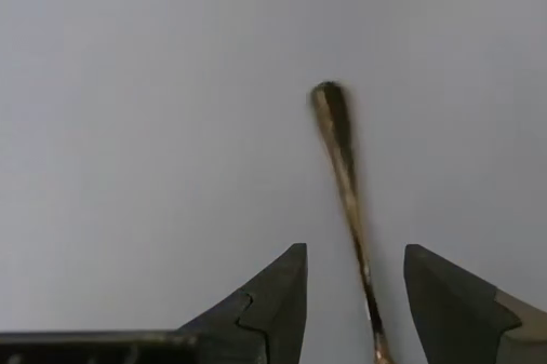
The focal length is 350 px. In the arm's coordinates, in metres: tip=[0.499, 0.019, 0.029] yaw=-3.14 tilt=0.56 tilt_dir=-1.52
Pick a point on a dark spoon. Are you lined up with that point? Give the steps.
Dark spoon: at (345, 185)
Spot straight below the gripper: (354, 261)
Gap right in the picture ≈ -0.003 m
Gap up in the picture ≈ 0.030 m
Picture right, in the arm's axes = (cos(yaw), sin(yaw)) = (cos(-3.14), sin(-3.14)) = (-1.000, -0.002)
Picture up, in the arm's axes = (-sin(yaw), cos(yaw)) = (0.002, -1.000)
Move = gap right × picture right + gap up × picture up = -0.003 × (-1.000, -0.002) + 0.030 × (0.002, -1.000) = (0.003, -0.030) m
Target = tip + move = (0.499, 0.019) + (0.003, -0.030) = (0.502, -0.011) m
Distance to move = √(0.003² + (-0.030)²) = 0.030 m
Lined up (within 0.02 m)? 0.030 ≥ 0.02, so no
